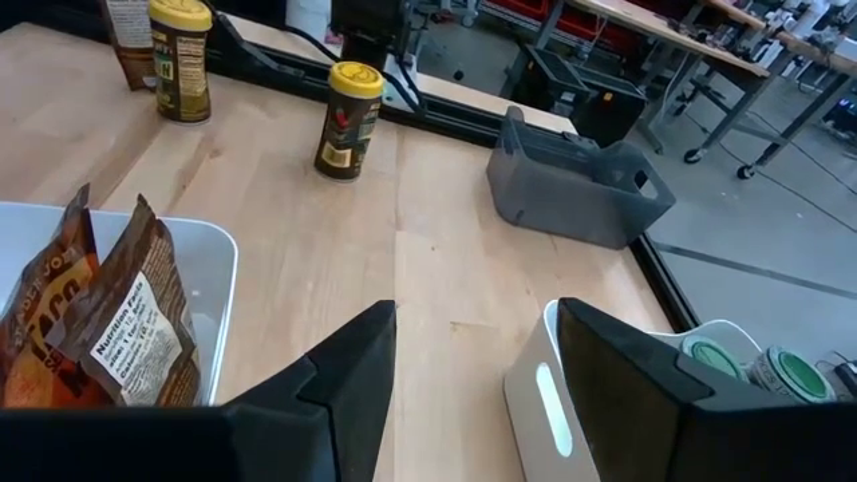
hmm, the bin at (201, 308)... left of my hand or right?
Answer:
Left
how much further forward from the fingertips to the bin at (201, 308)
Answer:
0.158 metres
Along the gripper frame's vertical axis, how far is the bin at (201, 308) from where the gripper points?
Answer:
Down: 0.087 metres
